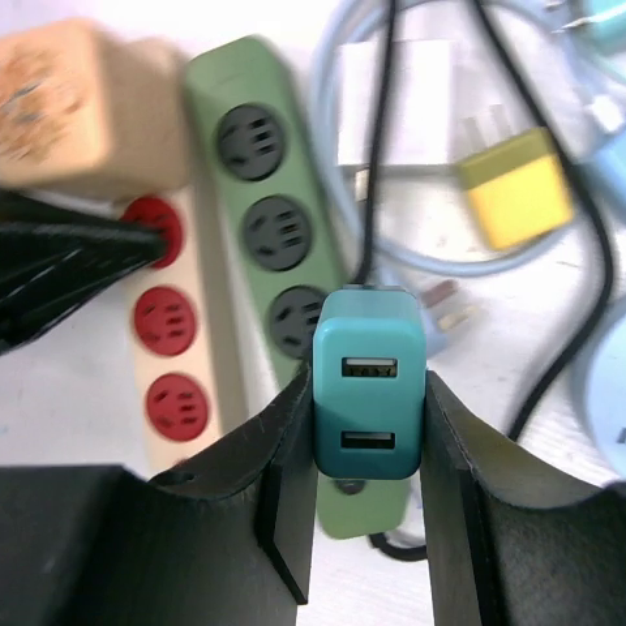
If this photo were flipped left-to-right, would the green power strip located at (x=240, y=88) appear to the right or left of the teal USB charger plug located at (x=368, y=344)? right
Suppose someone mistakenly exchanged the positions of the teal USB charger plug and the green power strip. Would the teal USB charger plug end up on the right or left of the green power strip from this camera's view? left
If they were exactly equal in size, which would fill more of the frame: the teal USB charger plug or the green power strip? the teal USB charger plug
